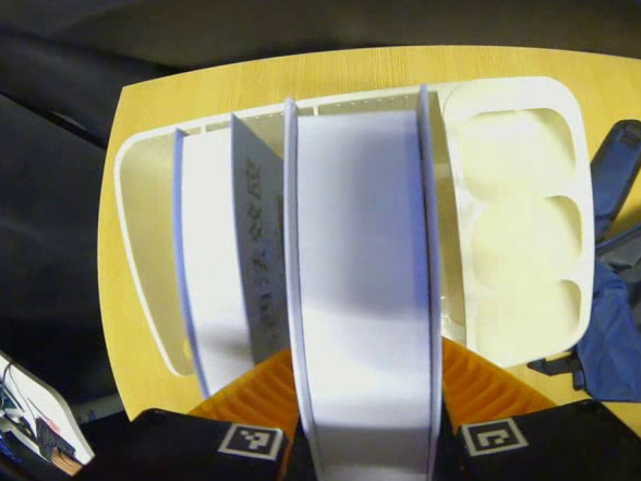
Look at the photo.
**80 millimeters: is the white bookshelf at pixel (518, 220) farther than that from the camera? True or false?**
True.

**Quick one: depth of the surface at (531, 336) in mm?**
Its depth is about 207 millimeters.

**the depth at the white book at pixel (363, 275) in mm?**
The white book at pixel (363, 275) sits about 99 millimeters away.

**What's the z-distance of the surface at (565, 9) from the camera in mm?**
I'd say 230 millimeters.

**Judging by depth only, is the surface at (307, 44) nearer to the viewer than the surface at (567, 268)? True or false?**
False.

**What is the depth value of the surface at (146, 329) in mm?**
Around 409 millimeters.

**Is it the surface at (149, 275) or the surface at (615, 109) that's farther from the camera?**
I'd go with the surface at (615, 109).

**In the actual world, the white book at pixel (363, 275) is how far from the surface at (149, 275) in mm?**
Best guess: 218 millimeters.

